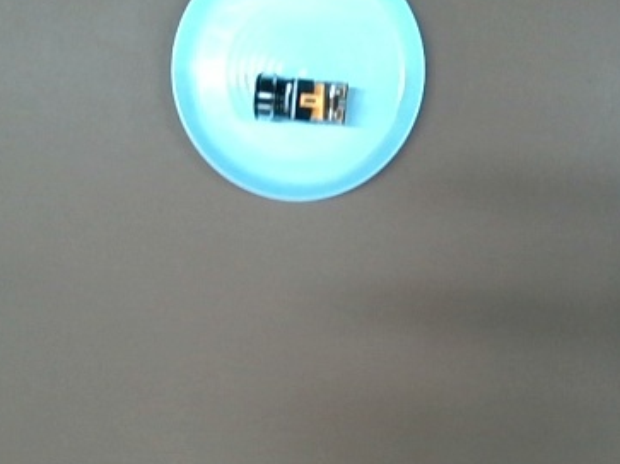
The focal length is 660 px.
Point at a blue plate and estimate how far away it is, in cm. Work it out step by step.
Pixel: (299, 7)
Edge pixels: (171, 69), (424, 69)
Size in the image = 424 - 171 = 253 px
True size: about 18.5 cm
Depth = focal length * true size / size in the image = 660 * 18.5 / 253 = 48.3 cm
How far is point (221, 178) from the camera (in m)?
0.517
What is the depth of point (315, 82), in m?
0.468
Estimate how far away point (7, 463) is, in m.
0.574
